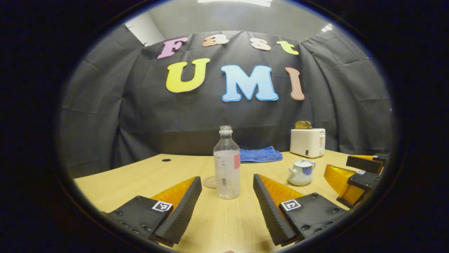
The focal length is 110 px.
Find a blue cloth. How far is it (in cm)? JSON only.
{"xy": [265, 155], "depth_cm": 51.2}
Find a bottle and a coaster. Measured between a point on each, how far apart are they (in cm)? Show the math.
Bottle: at (226, 149), depth ~ 21.5 cm
Coaster: at (209, 183), depth ~ 30.1 cm
Difference in the image plane ~ 15.2 cm
Depth difference = 30.1 - 21.5 = 8.6 cm
Straight-line distance = sqrt(difference in the image plane**2 + depth difference**2) = sqrt(15.2**2 + 8.6**2) = 17.5 cm
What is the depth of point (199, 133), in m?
0.638
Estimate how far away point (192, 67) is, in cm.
64.1
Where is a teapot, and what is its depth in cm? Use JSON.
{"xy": [300, 177], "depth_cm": 21.7}
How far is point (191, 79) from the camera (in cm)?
63.7
